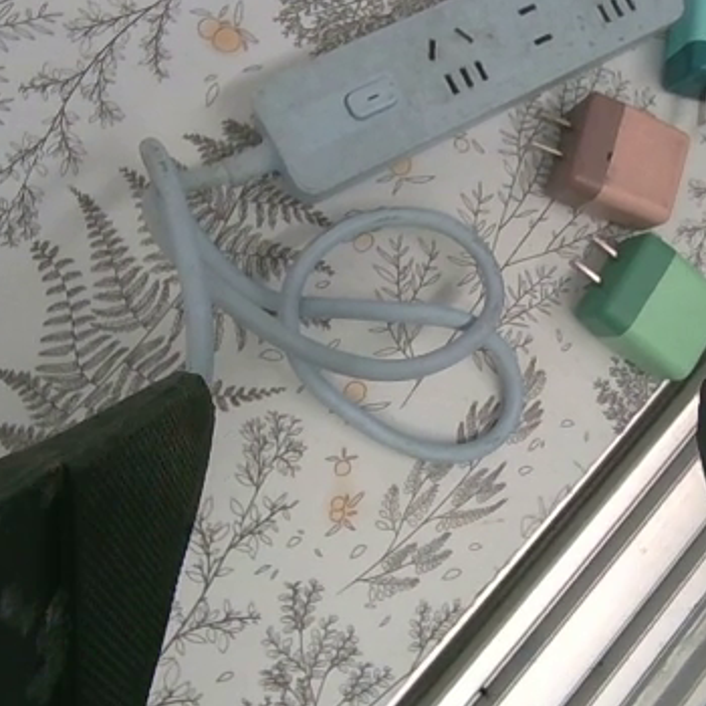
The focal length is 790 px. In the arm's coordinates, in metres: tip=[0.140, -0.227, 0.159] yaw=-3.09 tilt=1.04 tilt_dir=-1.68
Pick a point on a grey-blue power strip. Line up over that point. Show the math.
Grey-blue power strip: pixel (426, 77)
Where the gripper would land: (352, 401)
Error right in the picture ≈ 0.022 m
Error up in the picture ≈ 0.115 m
Picture right, in the arm's axes = (cos(yaw), sin(yaw)) = (cos(-3.09), sin(-3.09)) = (-0.999, -0.052)
Picture up, in the arm's axes = (-sin(yaw), cos(yaw)) = (0.052, -0.999)
Move = error right × picture right + error up × picture up = 0.022 × (-0.999, -0.052) + 0.115 × (0.052, -0.999) = (-0.016, -0.116) m
New position = tip + move = (0.140, -0.227) + (-0.016, -0.116) = (0.124, -0.343) m
Distance to move = √((-0.016)² + (-0.116)²) = 0.117 m
Lined up to begin with (within 0.02 m)? 0.117 ≥ 0.02, so no
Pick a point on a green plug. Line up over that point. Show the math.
Green plug: pixel (646, 305)
Where the gripper would land: (352, 401)
Error right in the picture ≈ 0.109 m
Error up in the picture ≈ 0.036 m
Picture right, in the arm's axes = (cos(yaw), sin(yaw)) = (cos(-3.09), sin(-3.09)) = (-0.999, -0.052)
Picture up, in the arm's axes = (-sin(yaw), cos(yaw)) = (0.052, -0.999)
Move = error right × picture right + error up × picture up = 0.109 × (-0.999, -0.052) + 0.036 × (0.052, -0.999) = (-0.107, -0.042) m
New position = tip + move = (0.140, -0.227) + (-0.107, -0.042) = (0.033, -0.269) m
Distance to move = √((-0.107)² + (-0.042)²) = 0.115 m
Lined up to begin with (within 0.02 m)? 0.115 ≥ 0.02, so no
